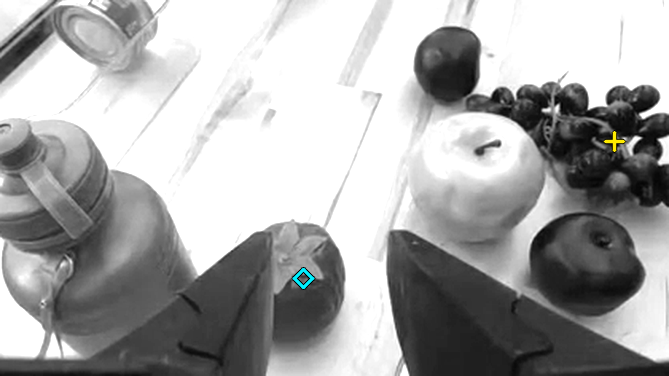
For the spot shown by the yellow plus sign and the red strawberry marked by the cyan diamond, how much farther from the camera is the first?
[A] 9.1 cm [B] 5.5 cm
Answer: [A]
